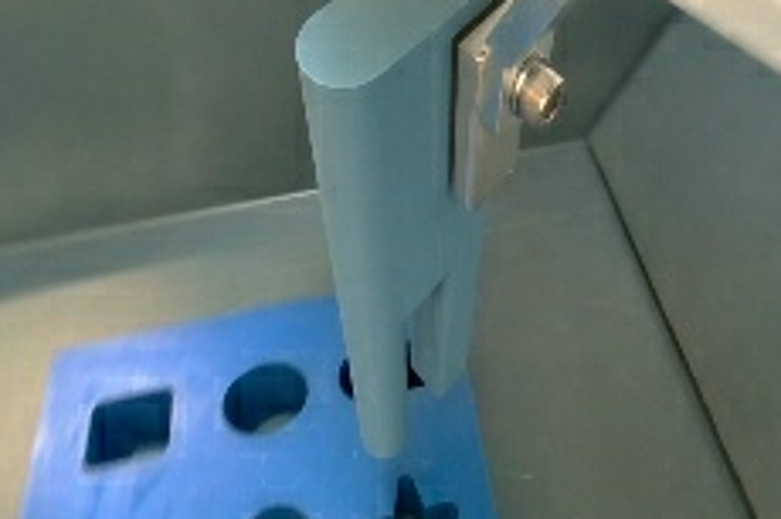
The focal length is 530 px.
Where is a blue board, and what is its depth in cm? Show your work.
Position in the image: (154, 496)
Opposite edges: (32, 486), (487, 486)
Size in pixels = 487 - 32 = 455 px
Actual size ≈ 22.7 cm
Depth = focal length × actual size / size in pixels = 530 × 22.7 / 455 = 26.4 cm
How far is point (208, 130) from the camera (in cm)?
38.4
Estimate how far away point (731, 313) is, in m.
0.33
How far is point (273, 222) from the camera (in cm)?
40.5
